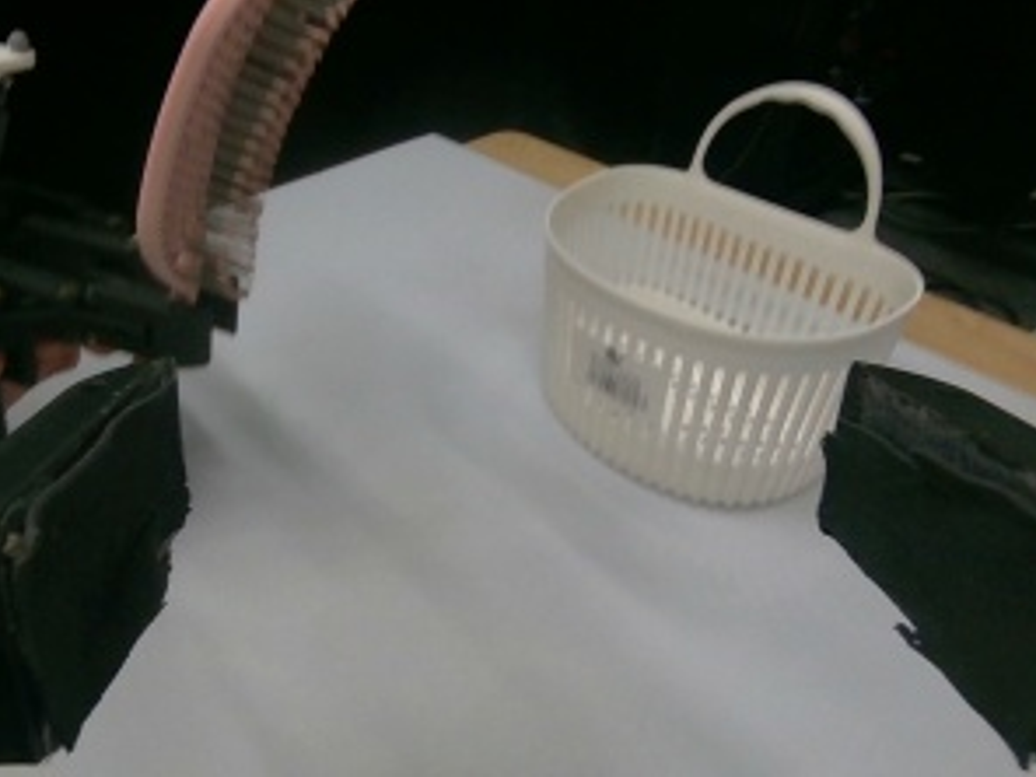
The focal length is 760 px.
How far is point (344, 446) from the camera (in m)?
0.384
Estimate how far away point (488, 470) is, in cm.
36.6
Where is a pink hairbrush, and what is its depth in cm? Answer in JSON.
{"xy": [281, 1], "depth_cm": 20.7}
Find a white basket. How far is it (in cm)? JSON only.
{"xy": [722, 299], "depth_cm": 39.6}
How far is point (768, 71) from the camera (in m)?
1.524
